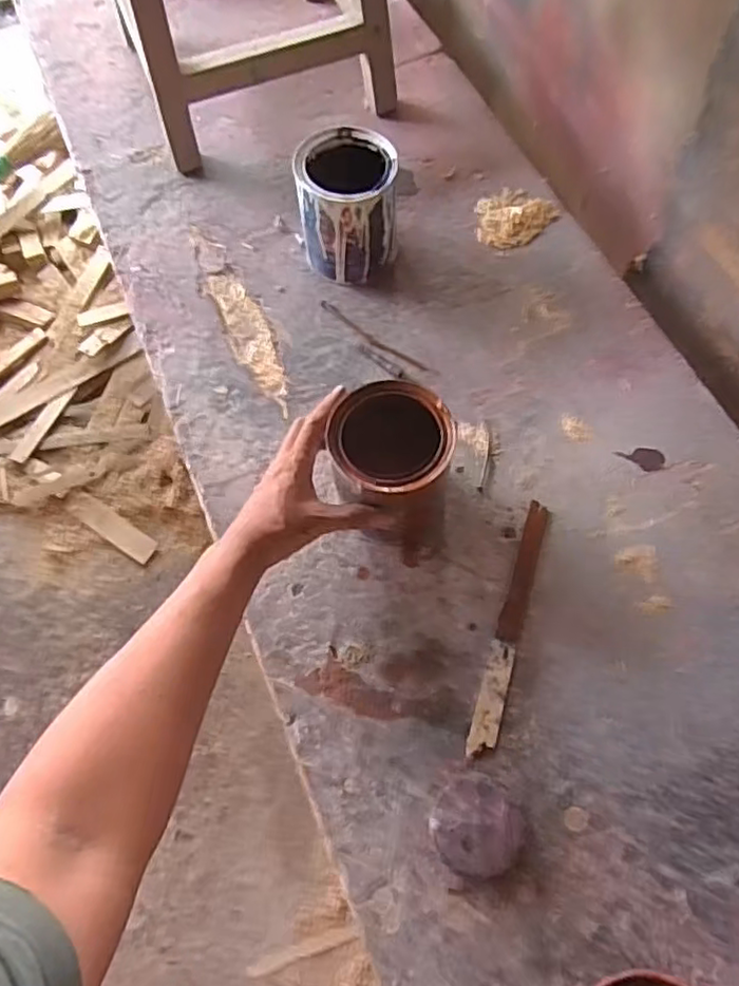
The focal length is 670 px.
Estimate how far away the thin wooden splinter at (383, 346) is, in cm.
76.3
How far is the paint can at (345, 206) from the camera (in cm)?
75.5
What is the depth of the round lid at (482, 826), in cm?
54.6
